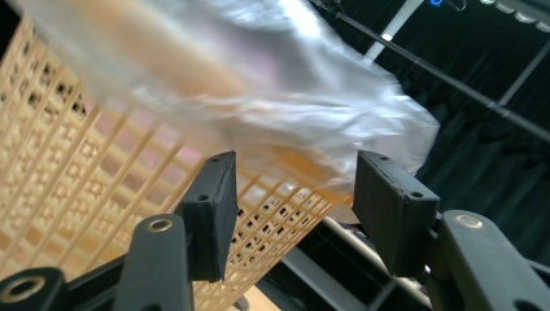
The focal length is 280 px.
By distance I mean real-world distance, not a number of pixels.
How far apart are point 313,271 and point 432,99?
1.492 meters

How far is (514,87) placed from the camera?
6.133ft

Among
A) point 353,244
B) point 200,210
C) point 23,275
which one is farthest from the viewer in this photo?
point 353,244

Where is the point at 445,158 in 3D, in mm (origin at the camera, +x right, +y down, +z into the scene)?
(1208, 25, 1981)

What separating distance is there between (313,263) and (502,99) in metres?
1.711

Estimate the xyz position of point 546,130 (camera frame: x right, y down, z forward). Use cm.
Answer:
(177.3, -16.3, 182.6)

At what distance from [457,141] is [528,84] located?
56.0cm

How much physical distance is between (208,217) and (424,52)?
2372mm

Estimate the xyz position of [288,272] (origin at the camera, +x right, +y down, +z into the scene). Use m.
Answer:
(0.106, 0.885, 2.118)

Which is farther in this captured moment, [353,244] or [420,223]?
[353,244]

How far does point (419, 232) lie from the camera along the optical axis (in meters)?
0.079

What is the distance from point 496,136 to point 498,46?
24.46 inches

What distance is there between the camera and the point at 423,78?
2034 millimetres

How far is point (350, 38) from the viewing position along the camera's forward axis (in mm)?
2186

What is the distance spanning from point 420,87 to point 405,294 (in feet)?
4.702

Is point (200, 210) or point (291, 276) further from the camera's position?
point (291, 276)

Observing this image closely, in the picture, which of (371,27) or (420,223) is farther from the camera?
(371,27)

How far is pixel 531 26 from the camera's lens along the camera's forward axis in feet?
6.145

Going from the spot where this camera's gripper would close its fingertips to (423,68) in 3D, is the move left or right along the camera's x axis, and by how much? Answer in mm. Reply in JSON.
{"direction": "right", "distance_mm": 1068}

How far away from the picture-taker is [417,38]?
205.0 centimetres

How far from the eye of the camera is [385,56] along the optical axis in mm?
2108

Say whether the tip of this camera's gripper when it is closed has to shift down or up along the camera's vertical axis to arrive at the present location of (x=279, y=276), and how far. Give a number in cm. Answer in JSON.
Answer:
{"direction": "down", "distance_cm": 91.6}

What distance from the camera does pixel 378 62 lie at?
2.123 m

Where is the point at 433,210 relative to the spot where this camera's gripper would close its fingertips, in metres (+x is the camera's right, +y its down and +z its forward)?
(0.035, 0.009, -0.036)

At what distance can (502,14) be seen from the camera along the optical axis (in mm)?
1919

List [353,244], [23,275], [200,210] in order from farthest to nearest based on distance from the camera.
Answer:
1. [353,244]
2. [200,210]
3. [23,275]

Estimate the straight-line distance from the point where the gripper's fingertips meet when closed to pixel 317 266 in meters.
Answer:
2.055
